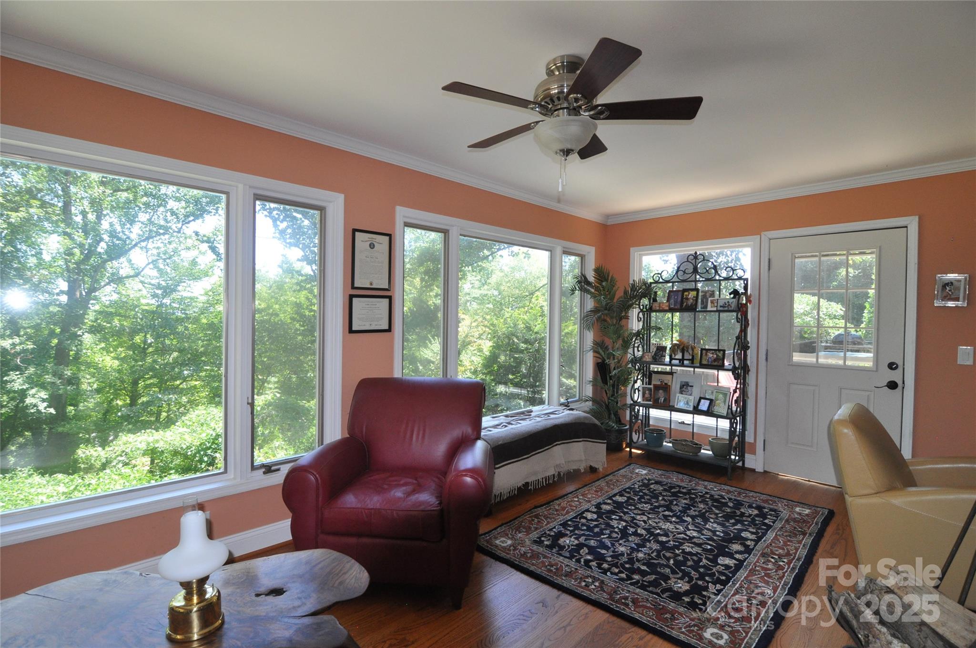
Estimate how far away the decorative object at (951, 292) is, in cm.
295.0
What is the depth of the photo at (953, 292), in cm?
295.0
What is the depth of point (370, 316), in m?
2.864
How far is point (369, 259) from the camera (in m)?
2.861
